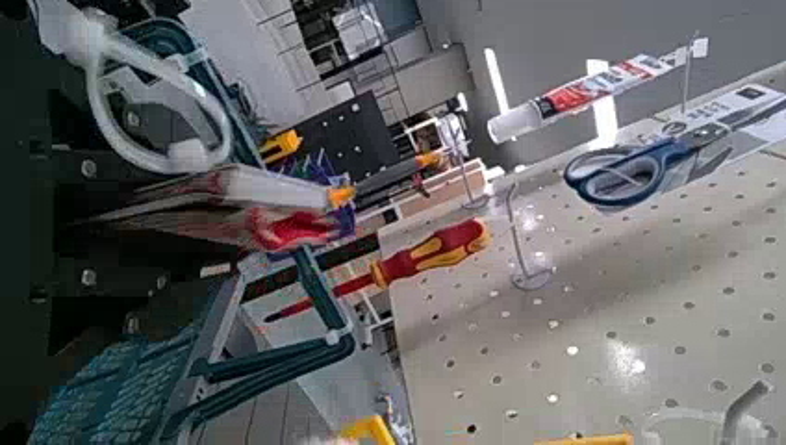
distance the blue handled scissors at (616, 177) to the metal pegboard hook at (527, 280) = 11.5cm
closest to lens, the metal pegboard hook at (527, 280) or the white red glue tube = The metal pegboard hook
